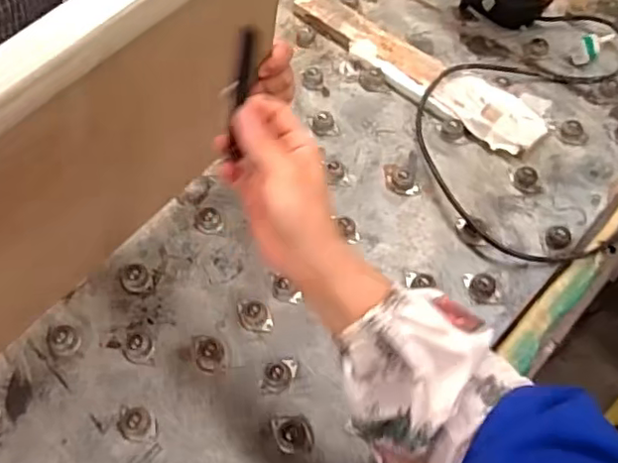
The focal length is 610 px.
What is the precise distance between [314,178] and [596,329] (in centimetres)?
136.8

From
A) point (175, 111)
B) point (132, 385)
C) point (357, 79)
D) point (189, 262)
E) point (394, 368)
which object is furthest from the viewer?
point (357, 79)

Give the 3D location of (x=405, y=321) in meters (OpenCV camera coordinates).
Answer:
(0.064, 0.060, 0.403)

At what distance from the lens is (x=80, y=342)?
0.639 metres

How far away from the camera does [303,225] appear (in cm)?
39.9

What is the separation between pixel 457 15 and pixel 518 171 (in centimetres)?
28.8

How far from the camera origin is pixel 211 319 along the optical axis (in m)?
0.649

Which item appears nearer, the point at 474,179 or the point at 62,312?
the point at 62,312

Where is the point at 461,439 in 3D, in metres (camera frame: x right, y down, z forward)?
(0.099, 0.135, 0.393)

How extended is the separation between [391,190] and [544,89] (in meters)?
0.259

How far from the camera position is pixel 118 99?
0.468m

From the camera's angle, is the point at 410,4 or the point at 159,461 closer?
the point at 159,461

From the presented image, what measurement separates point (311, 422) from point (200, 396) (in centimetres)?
11.5

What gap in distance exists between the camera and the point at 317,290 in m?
0.410

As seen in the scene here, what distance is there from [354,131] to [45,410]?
478 millimetres

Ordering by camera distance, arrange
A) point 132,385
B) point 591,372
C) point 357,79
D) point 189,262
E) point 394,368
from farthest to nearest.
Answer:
point 591,372 > point 357,79 > point 189,262 > point 132,385 > point 394,368

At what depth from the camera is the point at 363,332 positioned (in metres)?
0.406

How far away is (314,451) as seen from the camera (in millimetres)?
578

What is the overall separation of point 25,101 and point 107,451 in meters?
0.354

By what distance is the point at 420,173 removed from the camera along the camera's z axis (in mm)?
744

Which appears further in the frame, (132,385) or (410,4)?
(410,4)

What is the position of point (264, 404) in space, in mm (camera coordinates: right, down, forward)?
(-44, 172, 603)

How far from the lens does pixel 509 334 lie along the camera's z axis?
0.648m
